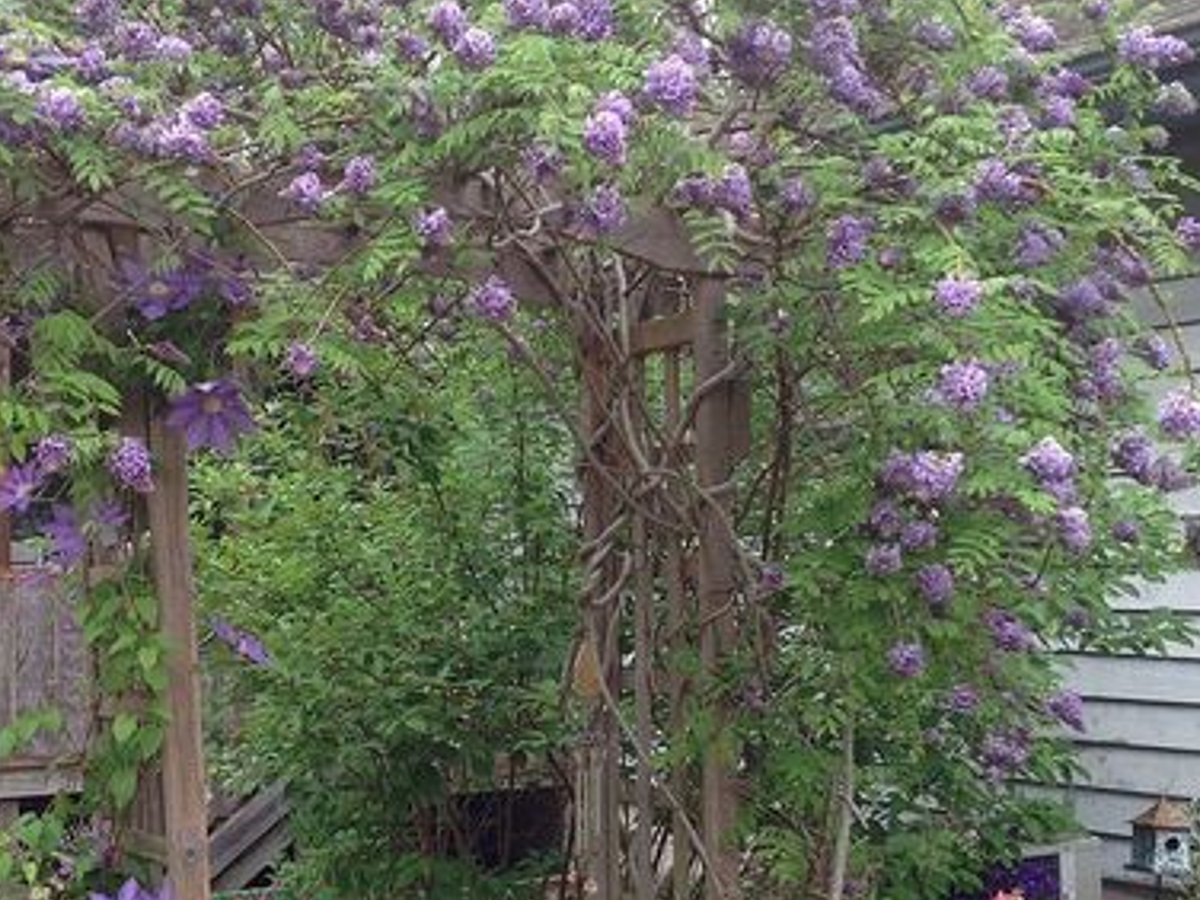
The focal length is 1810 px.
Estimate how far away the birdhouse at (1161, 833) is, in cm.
582.8
